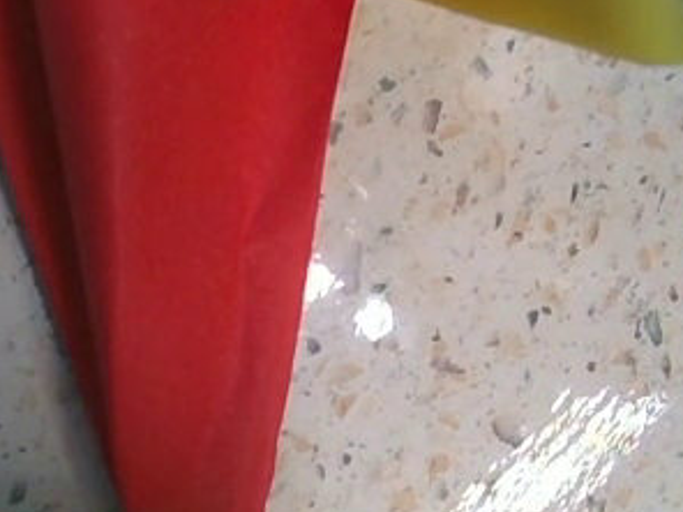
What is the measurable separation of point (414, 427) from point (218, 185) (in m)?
0.039

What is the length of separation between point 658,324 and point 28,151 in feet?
0.282

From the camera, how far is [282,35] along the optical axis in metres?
0.086

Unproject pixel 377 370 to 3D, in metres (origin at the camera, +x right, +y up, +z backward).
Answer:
(0.004, -0.013, -0.100)

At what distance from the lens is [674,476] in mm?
130

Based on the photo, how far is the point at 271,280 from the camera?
0.291ft

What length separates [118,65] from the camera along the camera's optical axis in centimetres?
7.6

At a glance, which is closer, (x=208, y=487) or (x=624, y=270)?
(x=208, y=487)

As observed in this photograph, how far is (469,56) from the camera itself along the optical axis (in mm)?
102

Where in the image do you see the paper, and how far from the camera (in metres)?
(169, 167), 0.080 metres

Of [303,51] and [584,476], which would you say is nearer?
[303,51]

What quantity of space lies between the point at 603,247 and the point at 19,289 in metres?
0.072

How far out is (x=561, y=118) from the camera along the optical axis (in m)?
0.110

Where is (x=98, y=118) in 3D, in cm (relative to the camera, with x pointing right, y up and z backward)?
(-2.1, 1.2, -7.5)

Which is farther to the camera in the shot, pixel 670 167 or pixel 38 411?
pixel 670 167

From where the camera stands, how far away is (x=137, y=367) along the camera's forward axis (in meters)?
0.081

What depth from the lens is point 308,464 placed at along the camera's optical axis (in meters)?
0.097
